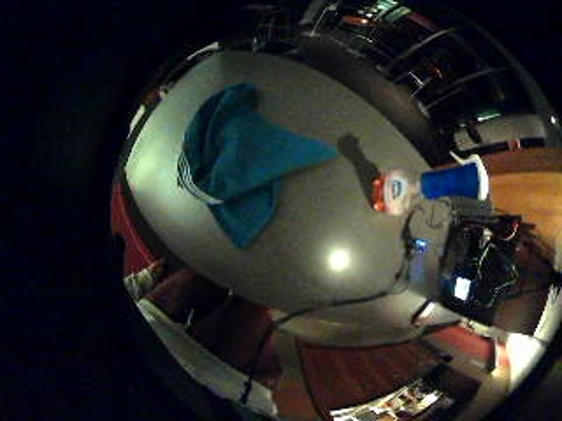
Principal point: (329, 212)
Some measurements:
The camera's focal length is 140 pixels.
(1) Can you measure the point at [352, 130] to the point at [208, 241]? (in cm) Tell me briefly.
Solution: About 45.1 cm apart.
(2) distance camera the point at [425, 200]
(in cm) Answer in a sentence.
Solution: I'd say 43.7 cm.
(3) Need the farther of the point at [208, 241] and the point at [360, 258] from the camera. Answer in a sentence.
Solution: That would be the point at [360, 258].
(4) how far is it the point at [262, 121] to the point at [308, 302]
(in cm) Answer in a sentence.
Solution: That's roughly 43.7 cm.
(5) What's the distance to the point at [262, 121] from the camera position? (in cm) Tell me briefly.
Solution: Roughly 26.2 cm from the viewpoint.
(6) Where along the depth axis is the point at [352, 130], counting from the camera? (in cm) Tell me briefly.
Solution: 35.1 cm from the camera.
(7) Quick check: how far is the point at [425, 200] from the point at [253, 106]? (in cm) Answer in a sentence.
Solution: It comes to 60.8 cm.
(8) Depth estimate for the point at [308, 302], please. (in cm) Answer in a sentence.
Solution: I'd estimate 29.9 cm.
